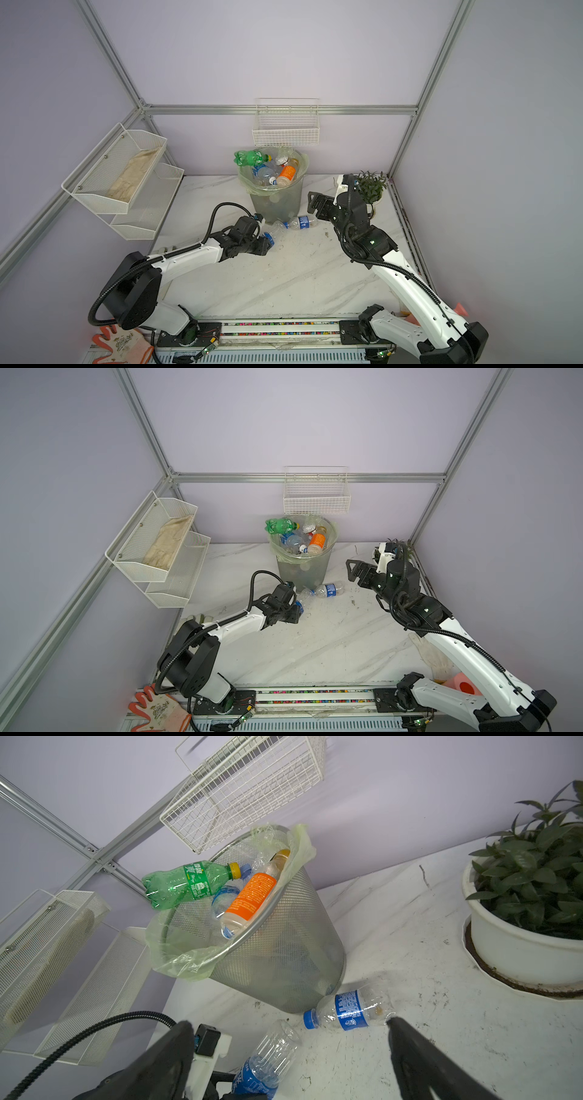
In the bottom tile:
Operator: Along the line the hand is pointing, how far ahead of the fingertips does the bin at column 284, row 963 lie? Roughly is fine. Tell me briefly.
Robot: Approx. 171 millimetres.
